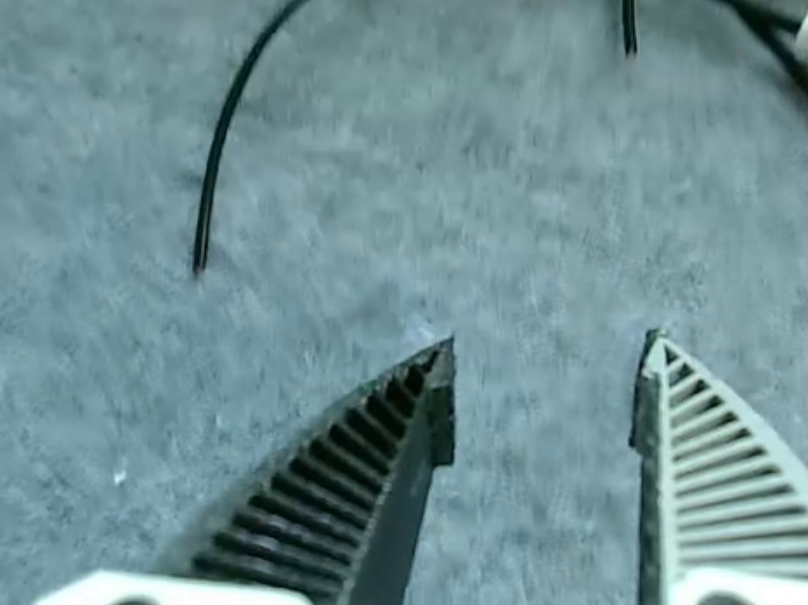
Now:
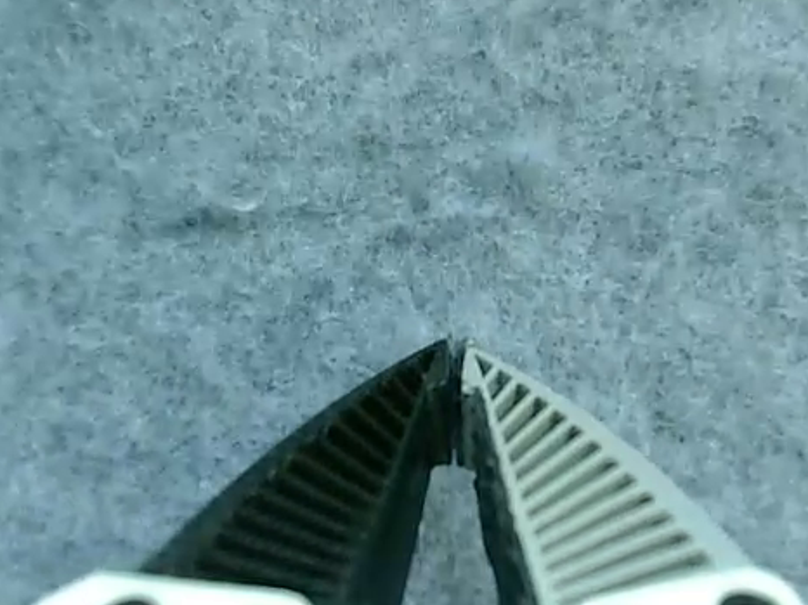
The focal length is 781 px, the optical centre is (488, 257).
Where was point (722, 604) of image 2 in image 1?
on the gripper
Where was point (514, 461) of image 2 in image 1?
on the gripper
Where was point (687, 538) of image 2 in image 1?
on the gripper
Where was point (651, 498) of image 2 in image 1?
on the gripper
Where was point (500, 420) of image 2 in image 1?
on the gripper
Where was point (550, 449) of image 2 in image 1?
on the gripper
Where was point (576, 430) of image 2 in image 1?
on the gripper
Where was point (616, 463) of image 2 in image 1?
on the gripper
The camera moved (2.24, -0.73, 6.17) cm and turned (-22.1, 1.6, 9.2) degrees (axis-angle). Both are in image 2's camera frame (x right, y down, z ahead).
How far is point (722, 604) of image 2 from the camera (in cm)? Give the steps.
Match in image 1: it moves with the camera, so can't triangulate
Estimated depth ≈ 7.4 cm
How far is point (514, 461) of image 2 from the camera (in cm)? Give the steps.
Match in image 1: it moves with the camera, so can't triangulate
Estimated depth ≈ 9.8 cm
